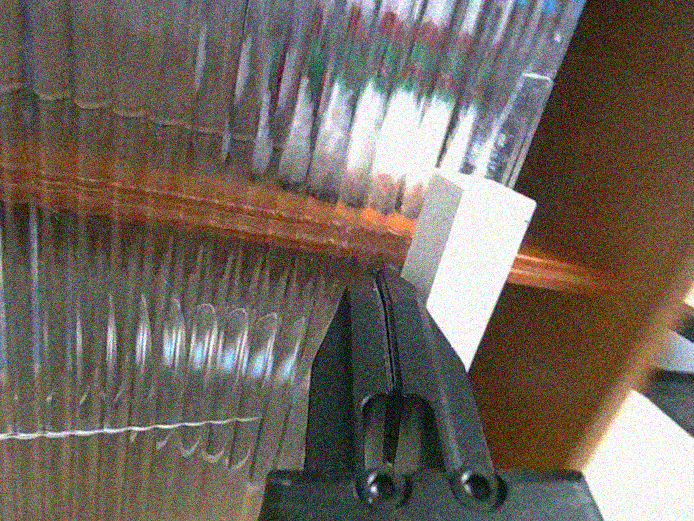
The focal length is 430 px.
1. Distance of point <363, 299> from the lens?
About 0.09m.
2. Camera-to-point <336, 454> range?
About 0.06m.
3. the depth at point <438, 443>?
About 0.06m.
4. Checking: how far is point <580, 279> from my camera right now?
About 0.15m.
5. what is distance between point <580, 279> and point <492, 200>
About 0.08m.
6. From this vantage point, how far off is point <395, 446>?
About 0.07m.
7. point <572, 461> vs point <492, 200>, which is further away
Point <572, 461>.
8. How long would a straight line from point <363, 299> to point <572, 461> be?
About 0.13m.
